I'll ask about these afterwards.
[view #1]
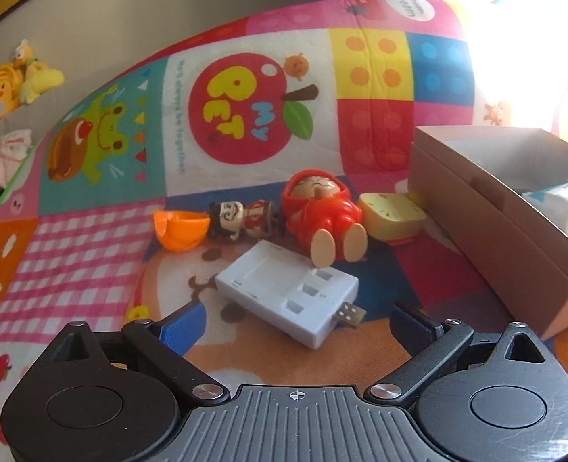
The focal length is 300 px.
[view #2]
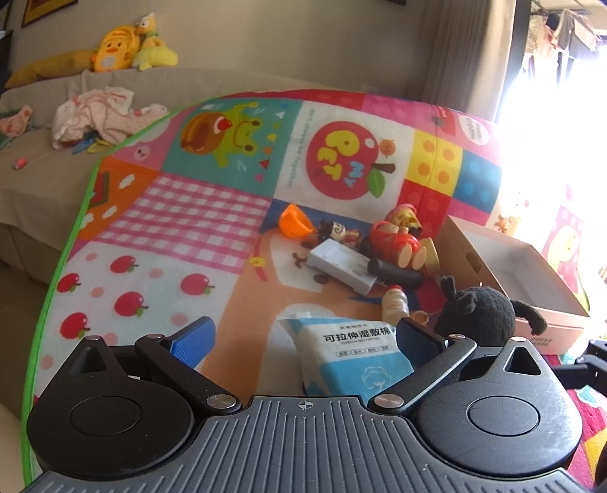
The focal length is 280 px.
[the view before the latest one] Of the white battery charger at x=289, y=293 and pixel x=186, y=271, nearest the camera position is the white battery charger at x=289, y=293.
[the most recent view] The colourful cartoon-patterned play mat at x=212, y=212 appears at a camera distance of 14.8 inches.
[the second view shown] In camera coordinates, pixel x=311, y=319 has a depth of 7.8 inches.
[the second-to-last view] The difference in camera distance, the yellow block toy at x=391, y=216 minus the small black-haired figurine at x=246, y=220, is -1.4 inches.
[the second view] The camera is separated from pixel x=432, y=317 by 11.2 inches.
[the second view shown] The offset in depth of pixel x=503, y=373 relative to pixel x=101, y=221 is -9.7 inches.
